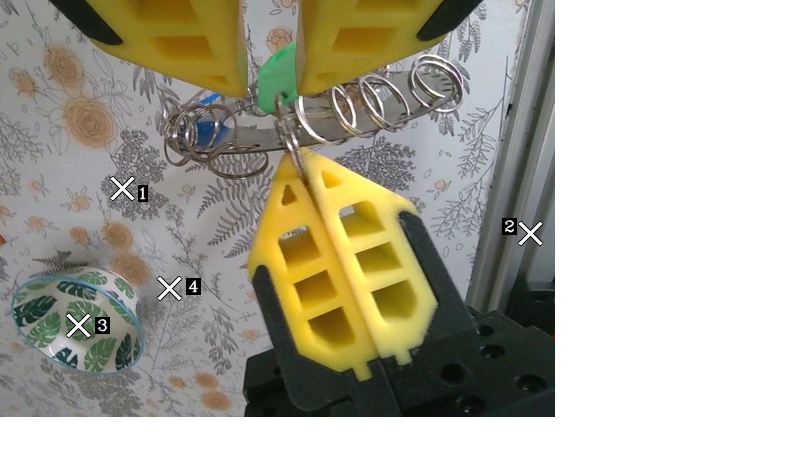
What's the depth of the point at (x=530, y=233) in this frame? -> 27.3 cm.
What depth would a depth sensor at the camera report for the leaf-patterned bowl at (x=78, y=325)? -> 34.8 cm.
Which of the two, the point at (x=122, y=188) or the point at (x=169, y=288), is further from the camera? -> The point at (x=169, y=288).
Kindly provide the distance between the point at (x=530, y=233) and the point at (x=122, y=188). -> 34.3 cm.
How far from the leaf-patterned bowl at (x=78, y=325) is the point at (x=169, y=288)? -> 10.6 cm.
